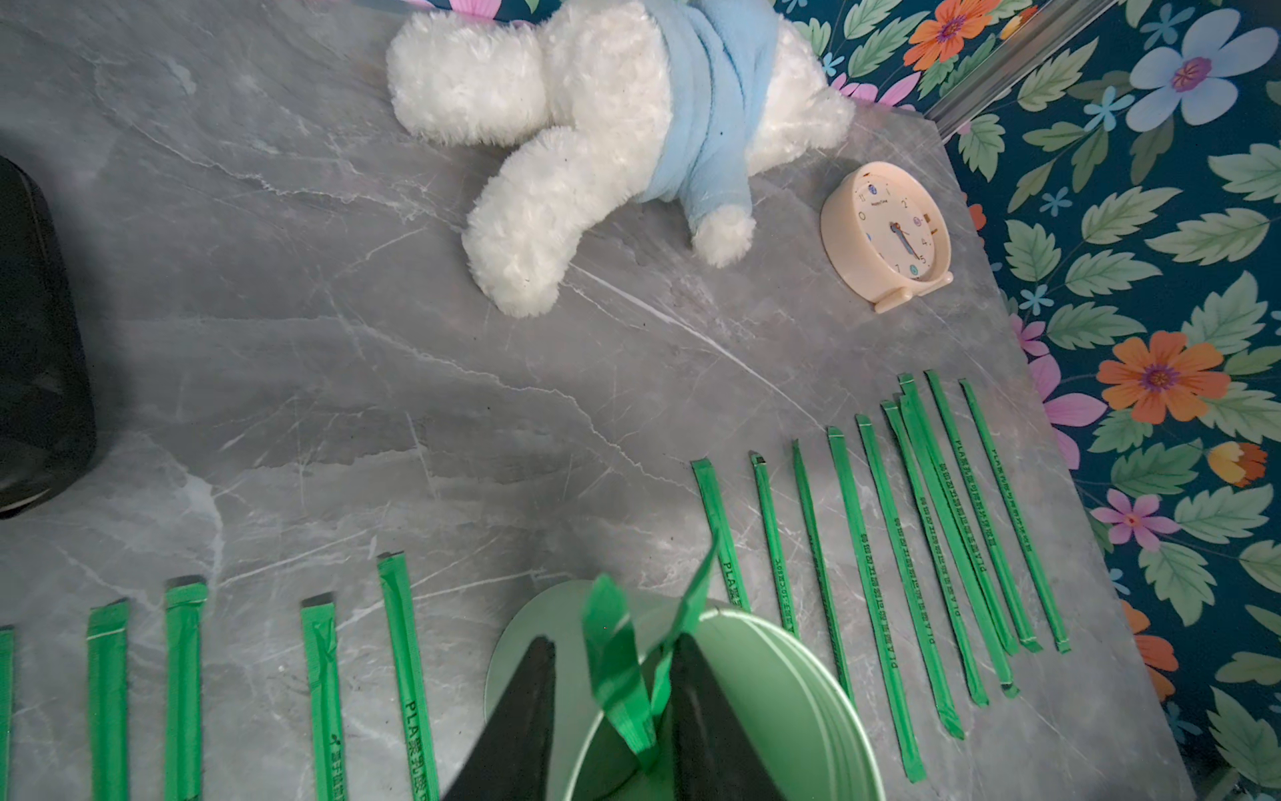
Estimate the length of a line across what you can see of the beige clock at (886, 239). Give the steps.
True size ~ 12.5 cm
Edge pixels: (856, 171), (912, 297)
Size in the image = sqrt((912 - 856)**2 + (297 - 171)**2) = 138 px
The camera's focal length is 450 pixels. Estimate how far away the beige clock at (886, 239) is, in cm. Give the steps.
Distance from the camera = focal length * true size / size in the image = 450 * 12.5 / 138 = 40.8 cm
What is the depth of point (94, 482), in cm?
20.4
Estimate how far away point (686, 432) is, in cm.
31.9
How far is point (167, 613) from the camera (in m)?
0.201
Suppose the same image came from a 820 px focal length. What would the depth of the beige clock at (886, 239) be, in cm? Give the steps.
Distance from the camera = focal length * true size / size in the image = 820 * 12.5 / 138 = 74.3 cm
